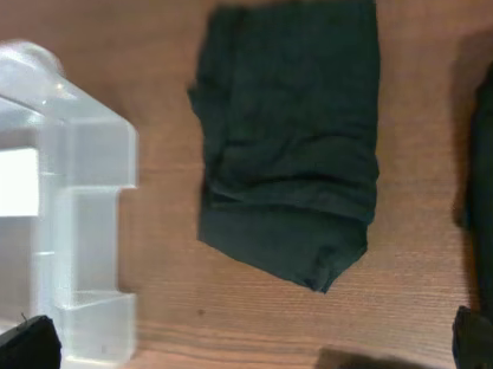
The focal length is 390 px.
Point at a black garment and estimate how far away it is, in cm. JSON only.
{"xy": [284, 91], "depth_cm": 32.7}
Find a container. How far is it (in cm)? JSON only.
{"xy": [0, 154], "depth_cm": 42.7}
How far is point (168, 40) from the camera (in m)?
0.38
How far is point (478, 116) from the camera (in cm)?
28.4
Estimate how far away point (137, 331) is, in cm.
37.1
